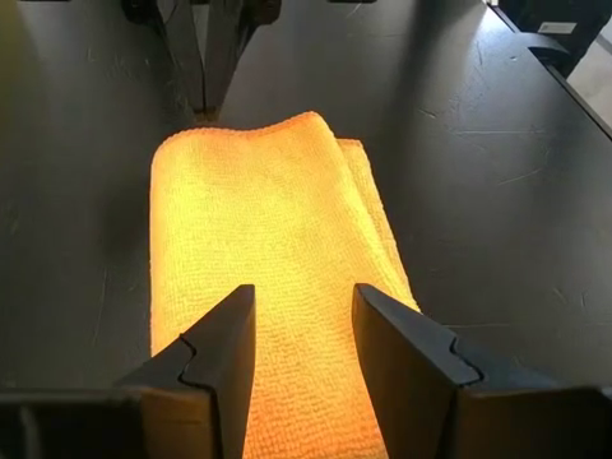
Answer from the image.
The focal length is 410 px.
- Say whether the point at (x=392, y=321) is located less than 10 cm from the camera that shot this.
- yes
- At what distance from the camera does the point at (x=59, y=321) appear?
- 15.8 cm
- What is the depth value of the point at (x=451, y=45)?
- 34.1 cm
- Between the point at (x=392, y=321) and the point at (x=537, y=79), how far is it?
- 30.5 cm
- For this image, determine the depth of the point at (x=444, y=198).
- 22.8 cm
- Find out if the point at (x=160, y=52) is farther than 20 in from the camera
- no
